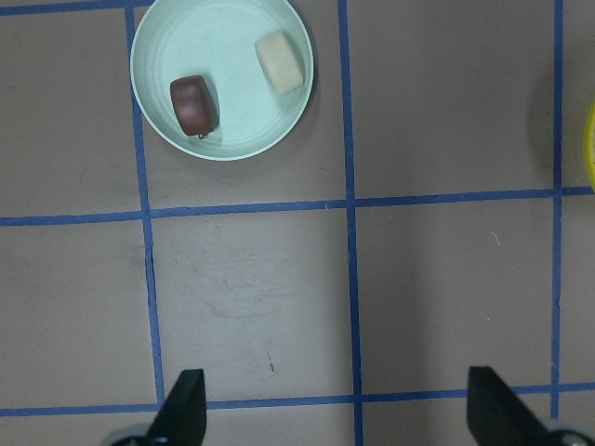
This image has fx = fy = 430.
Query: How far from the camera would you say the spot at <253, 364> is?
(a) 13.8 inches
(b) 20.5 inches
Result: b
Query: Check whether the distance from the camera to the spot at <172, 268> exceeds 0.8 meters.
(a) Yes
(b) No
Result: b
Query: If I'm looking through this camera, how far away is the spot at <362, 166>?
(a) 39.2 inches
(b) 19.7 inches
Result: b
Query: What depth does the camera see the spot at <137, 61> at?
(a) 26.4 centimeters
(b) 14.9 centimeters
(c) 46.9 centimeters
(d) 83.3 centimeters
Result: c
